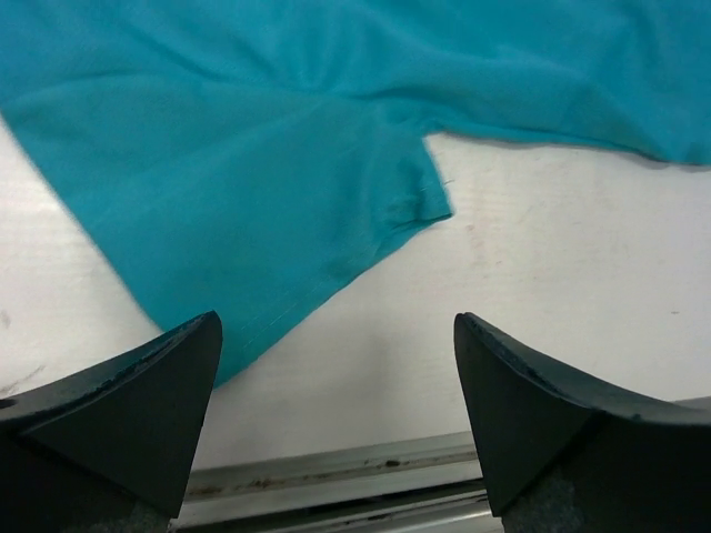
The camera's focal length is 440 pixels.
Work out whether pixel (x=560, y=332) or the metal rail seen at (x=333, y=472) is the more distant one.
pixel (x=560, y=332)
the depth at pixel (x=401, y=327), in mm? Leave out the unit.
214
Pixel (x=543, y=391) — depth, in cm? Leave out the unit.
8.0
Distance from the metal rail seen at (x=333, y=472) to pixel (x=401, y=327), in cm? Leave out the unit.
7.4
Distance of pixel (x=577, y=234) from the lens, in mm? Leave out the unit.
250
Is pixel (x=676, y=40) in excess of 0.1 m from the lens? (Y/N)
Y.
